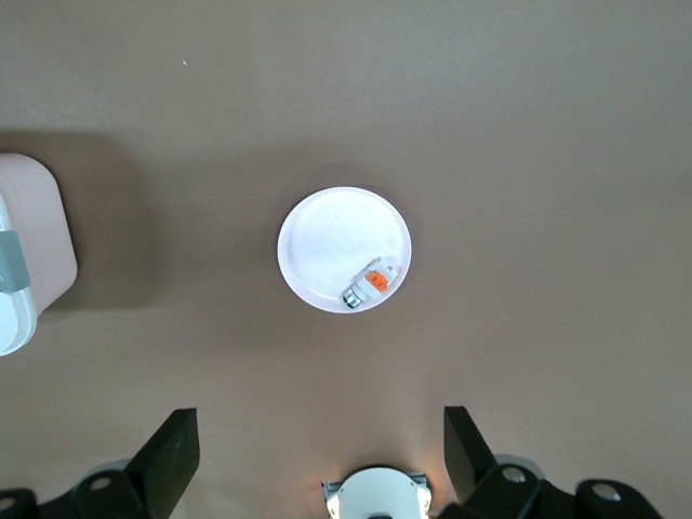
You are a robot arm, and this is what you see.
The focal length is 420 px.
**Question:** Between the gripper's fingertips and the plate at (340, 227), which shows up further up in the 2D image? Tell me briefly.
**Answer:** In the 2D image, the plate at (340, 227) appears further up.

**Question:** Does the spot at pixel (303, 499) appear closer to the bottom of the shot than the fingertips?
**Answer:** Yes.

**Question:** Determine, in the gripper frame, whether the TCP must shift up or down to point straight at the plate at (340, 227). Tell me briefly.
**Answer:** Move the gripper up.

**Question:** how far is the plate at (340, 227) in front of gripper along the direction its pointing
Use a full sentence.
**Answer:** Moving straight along its axis, the tool tip reaches the level of the plate at (340, 227) after 16.8 inches.

